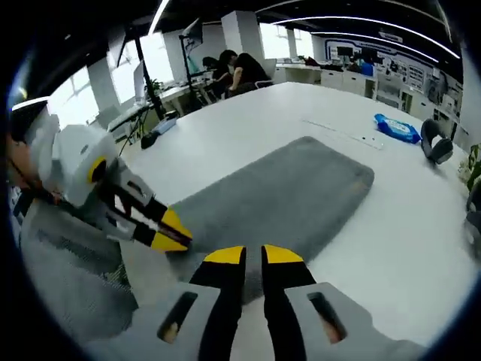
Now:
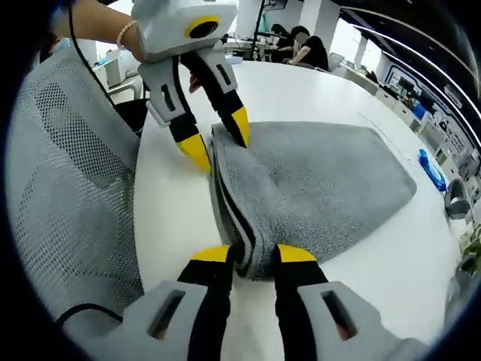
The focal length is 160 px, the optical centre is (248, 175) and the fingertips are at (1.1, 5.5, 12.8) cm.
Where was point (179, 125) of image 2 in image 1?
[139, 235]
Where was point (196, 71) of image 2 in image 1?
[119, 194]
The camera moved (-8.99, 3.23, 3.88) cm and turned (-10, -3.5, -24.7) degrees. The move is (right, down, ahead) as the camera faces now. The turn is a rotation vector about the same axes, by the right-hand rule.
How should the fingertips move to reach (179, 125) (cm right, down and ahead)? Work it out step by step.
In image 1: (139, 235)
Lens distortion: too large to triangulate
Depth ~ 13.3 cm
Right of the camera ~ -6.5 cm
Down from the camera ~ -4.7 cm
Offset = (right, down, depth) - fingertips = (-6.5, -4.7, 13.3) - (1.1, 5.5, 12.8) = (-7.6, -10.2, 0.5) cm
Between the fingers? no
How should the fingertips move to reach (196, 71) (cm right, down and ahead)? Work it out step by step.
In image 1: (119, 194)
Lens distortion: too large to triangulate
Depth ~ 13.8 cm
Right of the camera ~ -5.6 cm
Down from the camera ~ -11.1 cm
Offset = (right, down, depth) - fingertips = (-5.6, -11.1, 13.8) - (1.1, 5.5, 12.8) = (-6.7, -16.6, 1.0) cm
Between the fingers? no
